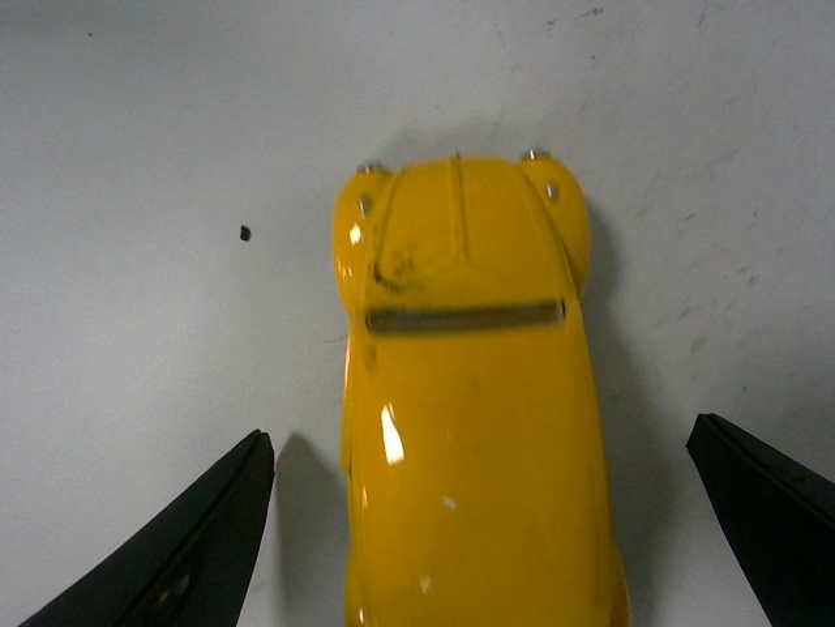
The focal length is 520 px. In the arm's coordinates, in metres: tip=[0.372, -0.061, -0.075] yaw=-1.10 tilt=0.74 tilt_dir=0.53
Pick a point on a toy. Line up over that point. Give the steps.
Toy: pixel (470, 379)
Where the gripper would land: (458, 436)
Error right in the picture ≈ 0.001 m
Error up in the picture ≈ 0.008 m
Picture right, in the arm's axes = (cos(yaw), sin(yaw)) = (cos(-1.10), sin(-1.10)) = (0.454, -0.891)
Picture up, in the arm's axes = (-sin(yaw), cos(yaw)) = (0.891, 0.454)
Move = error right · picture right + error up · picture up = 0.001 · (0.454, -0.891) + 0.008 · (0.891, 0.454) = (0.008, 0.003) m
Goal = tip + move = (0.372, -0.061) + (0.008, 0.003) = (0.380, -0.058) m
Length of the move = √(0.008² + 0.003²) = 0.009 m
Lined up before moving (within 0.02 m)? 0.009 < 0.02, so yes
